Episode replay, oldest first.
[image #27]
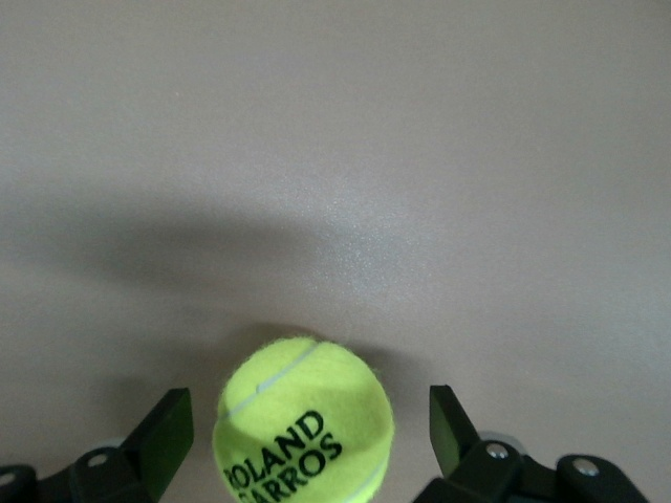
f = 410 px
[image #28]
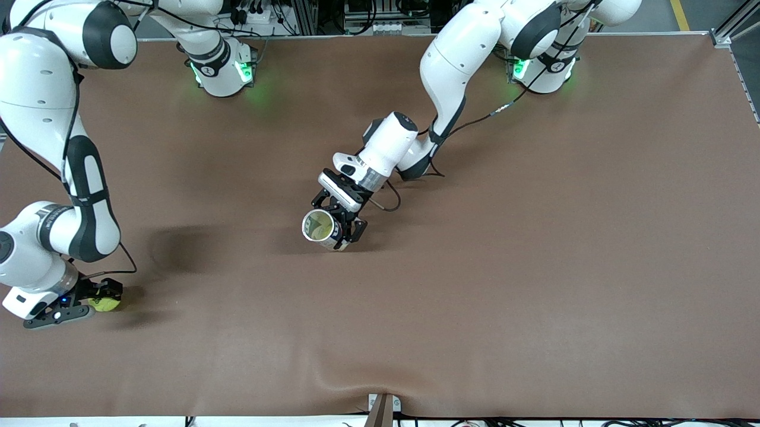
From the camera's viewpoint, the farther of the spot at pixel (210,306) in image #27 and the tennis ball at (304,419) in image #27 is the spot at pixel (210,306) in image #27.
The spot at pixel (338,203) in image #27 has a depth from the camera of 0.190 m.
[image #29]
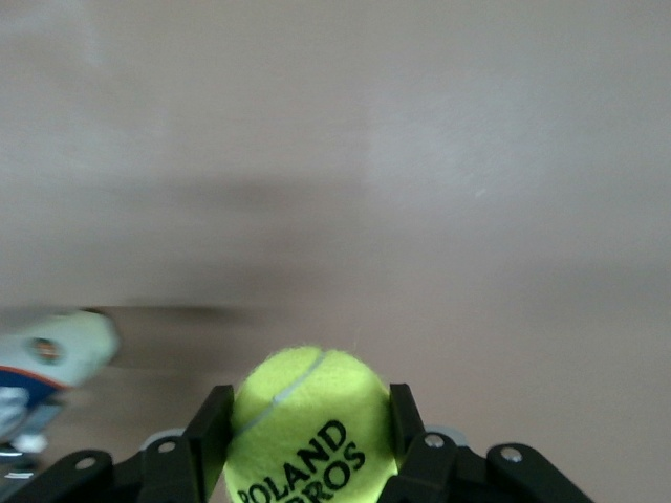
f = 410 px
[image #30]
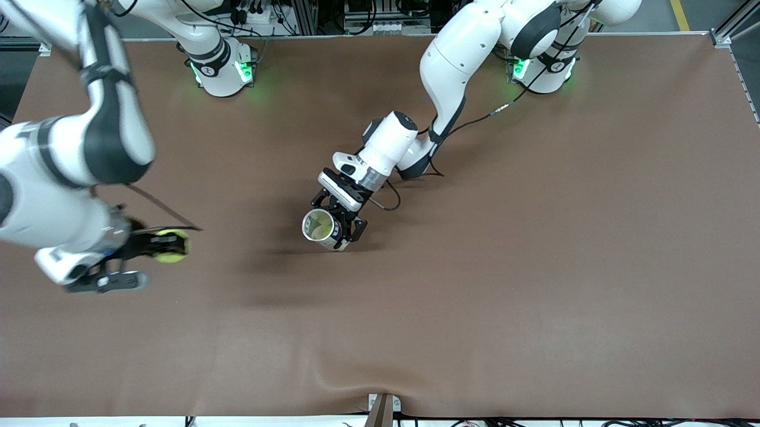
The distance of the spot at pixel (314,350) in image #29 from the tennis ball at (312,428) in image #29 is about 0.030 m.
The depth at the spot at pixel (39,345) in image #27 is 0.170 m.
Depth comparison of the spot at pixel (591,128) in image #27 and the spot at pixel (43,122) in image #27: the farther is the spot at pixel (591,128) in image #27.
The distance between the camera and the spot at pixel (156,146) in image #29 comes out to 0.423 m.
